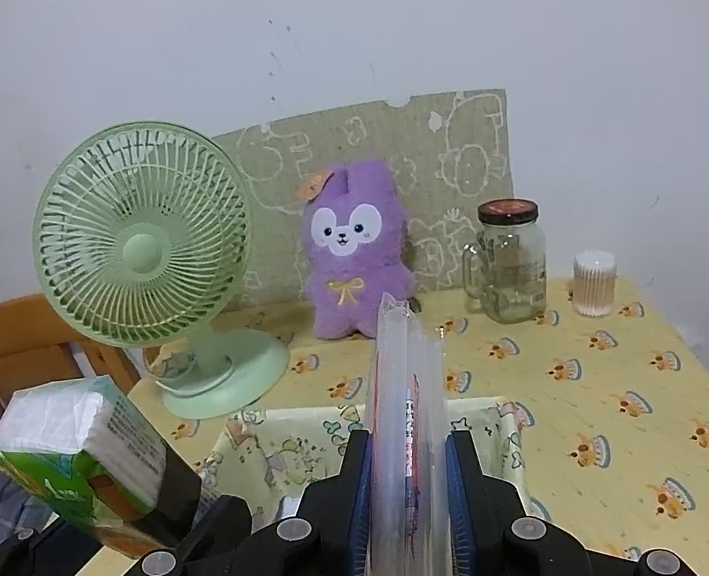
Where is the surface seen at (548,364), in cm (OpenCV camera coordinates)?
(20.3, 7.8, 42.7)

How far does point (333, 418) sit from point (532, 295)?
32.4cm

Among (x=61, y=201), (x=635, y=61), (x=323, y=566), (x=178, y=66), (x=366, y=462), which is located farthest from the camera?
(x=178, y=66)

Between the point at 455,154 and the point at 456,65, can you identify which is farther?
the point at 455,154

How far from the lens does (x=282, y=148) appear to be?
23.05 inches

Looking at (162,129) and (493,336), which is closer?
(162,129)

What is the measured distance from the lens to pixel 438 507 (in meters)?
0.103

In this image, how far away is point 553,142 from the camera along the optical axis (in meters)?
0.532

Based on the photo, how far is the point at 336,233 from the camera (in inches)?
21.14

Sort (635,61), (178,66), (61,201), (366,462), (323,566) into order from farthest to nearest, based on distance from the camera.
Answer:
(178,66) → (635,61) → (61,201) → (366,462) → (323,566)

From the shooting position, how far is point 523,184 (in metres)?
0.562

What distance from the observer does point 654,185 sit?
20.69 inches

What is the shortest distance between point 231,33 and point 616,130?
0.542 meters

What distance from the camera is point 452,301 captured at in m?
0.597

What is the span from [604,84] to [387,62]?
11.51 inches

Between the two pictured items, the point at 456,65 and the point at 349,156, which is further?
the point at 349,156

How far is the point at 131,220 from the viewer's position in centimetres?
34.8

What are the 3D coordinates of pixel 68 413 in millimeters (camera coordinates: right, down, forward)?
(-70, 28, 88)

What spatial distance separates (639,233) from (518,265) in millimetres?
253

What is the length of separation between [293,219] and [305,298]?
0.411 feet

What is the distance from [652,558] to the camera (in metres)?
0.055

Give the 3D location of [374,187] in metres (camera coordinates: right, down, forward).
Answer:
(0.024, -0.126, 0.545)

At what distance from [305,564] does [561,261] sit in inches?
24.39
